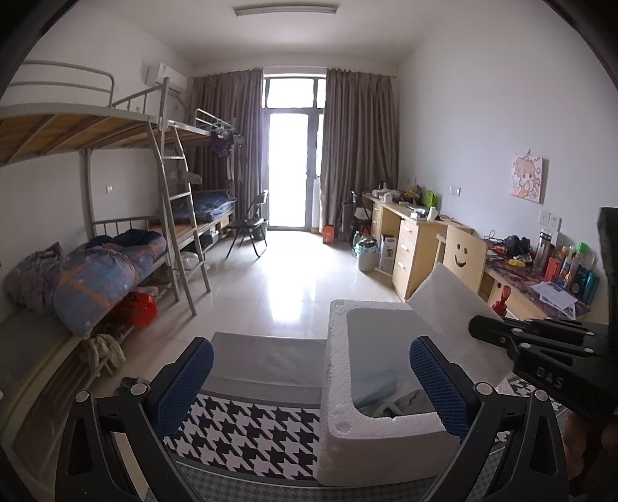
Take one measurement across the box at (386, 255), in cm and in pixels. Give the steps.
True size ≈ 38.3 cm
Endpoints: (384, 271), (389, 236)
Size in the image = sqrt((389 - 384)^2 + (271 - 236)^2) = 35 px
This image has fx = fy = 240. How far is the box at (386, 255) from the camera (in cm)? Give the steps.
Depth = focal length * true size / size in the image = 240 * 38.3 / 35 = 262.6 cm
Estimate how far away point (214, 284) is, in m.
2.131
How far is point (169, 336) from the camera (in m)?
1.387
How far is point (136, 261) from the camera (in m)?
1.171
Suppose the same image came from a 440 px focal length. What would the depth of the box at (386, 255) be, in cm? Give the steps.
Depth = focal length * true size / size in the image = 440 * 38.3 / 35 = 481.5 cm
